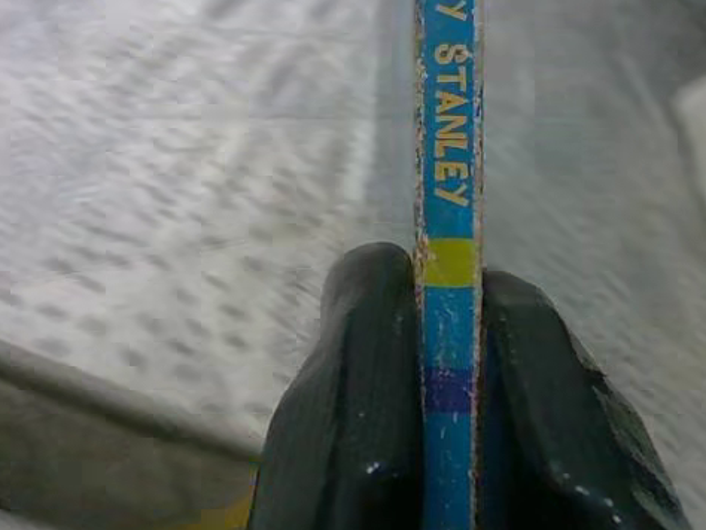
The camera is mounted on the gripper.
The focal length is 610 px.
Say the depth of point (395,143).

0.426 m.

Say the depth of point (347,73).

0.469 m.

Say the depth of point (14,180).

0.287 m.

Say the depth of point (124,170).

0.315 m.

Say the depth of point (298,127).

0.397 m.

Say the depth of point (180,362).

0.256 m.

